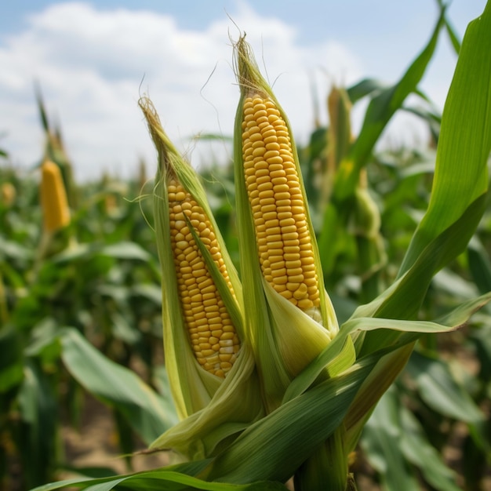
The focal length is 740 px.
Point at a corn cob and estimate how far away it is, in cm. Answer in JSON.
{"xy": [278, 203], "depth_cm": 59.6}
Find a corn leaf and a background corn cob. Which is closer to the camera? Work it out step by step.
Corn leaf: at (383, 116), depth ≈ 94.5 cm
Background corn cob: at (53, 198), depth ≈ 158.3 cm
Comparison: 94.5 < 158.3
Closer: corn leaf
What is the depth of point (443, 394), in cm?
110.1
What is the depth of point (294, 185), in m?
0.604
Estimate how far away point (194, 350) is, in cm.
65.8
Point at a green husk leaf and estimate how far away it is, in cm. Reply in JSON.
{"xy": [289, 431], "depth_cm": 59.6}
